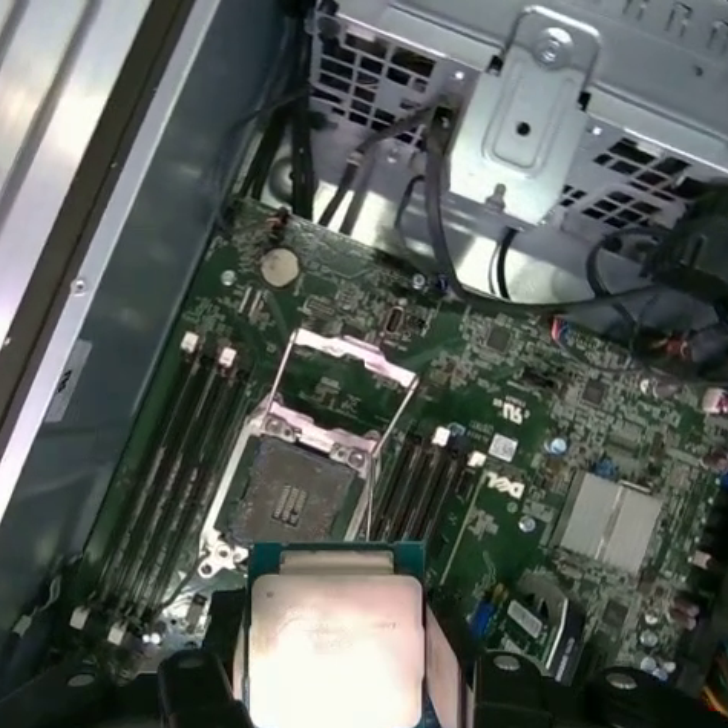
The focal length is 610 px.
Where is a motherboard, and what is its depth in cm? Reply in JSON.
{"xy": [331, 399], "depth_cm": 32.1}
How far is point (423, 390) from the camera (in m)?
0.323
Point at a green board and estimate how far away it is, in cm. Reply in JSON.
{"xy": [498, 383], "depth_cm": 32.4}
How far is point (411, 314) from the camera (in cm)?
32.5
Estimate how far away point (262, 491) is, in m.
0.316
